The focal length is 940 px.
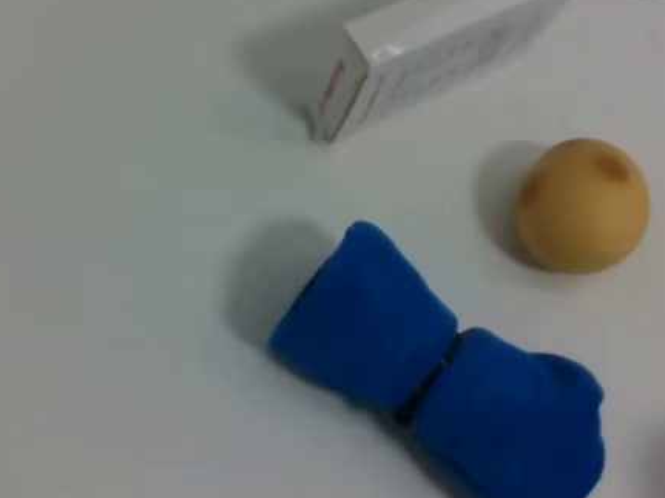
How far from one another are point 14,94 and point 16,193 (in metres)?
0.054

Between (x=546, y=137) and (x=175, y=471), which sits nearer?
(x=175, y=471)

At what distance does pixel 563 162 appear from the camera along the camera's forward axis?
46.7cm

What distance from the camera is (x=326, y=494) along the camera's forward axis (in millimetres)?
408

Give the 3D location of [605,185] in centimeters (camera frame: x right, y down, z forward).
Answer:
(12.9, -3.0, 45.3)

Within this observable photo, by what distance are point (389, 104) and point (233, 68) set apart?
0.084 metres

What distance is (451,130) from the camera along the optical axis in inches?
20.26

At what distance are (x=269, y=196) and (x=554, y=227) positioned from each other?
0.453 ft

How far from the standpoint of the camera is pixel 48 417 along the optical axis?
0.385 meters

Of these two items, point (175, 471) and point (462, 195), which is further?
point (462, 195)

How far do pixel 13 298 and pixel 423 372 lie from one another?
179 mm

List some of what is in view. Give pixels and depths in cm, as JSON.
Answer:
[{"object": "tan egg", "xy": [582, 204], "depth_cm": 45.2}, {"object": "white box", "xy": [451, 36], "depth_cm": 44.4}]

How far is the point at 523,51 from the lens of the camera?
0.536 m

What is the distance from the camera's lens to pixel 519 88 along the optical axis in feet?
1.779

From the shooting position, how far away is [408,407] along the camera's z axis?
410 mm

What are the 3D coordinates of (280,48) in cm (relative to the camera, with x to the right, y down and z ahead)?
(-2.8, -10.9, 50.3)

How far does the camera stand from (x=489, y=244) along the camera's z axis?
0.491 metres
